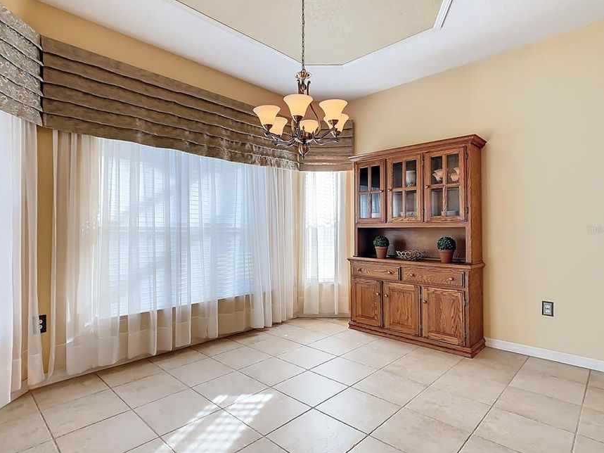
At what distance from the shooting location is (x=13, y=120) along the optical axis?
7.30ft

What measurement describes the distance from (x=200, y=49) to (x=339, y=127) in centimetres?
163

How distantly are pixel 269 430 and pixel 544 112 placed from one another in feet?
11.0

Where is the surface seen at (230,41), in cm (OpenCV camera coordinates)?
(-62, -160, 301)

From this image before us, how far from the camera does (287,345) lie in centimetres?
344

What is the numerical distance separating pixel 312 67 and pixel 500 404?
3253 millimetres

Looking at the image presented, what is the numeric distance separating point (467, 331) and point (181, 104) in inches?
130

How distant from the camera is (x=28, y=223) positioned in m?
2.34

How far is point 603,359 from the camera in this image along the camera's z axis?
2833mm

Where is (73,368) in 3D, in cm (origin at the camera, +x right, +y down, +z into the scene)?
(-174, 109, 257)

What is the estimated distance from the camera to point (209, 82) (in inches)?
138

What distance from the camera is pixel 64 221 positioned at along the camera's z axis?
2.53 meters

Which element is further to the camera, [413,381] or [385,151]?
[385,151]

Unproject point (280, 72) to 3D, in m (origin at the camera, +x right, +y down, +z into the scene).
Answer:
(-0.23, -1.61, 3.63)

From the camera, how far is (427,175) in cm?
346

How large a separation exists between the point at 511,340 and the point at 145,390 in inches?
125

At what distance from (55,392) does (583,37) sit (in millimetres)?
4879

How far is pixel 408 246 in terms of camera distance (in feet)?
13.0

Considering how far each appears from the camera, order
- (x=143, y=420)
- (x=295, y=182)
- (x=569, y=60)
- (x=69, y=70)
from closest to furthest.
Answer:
(x=143, y=420) < (x=69, y=70) < (x=569, y=60) < (x=295, y=182)

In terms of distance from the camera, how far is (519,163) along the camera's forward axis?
10.6ft

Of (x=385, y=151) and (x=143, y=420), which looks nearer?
(x=143, y=420)

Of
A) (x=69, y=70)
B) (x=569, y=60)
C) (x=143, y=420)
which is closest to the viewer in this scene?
(x=143, y=420)

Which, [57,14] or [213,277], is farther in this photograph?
[213,277]
